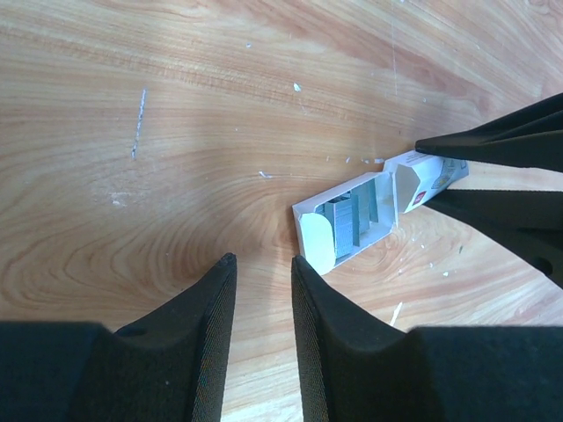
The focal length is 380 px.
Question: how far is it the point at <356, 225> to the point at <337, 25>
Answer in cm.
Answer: 9.1 centimetres

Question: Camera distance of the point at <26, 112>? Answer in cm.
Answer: 9.9 centimetres

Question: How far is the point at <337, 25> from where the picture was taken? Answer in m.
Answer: 0.172 metres

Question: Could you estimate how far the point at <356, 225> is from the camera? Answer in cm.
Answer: 18.1 centimetres

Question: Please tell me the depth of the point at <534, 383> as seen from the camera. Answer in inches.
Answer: 1.3 inches

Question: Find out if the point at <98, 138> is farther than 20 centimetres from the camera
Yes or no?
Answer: No

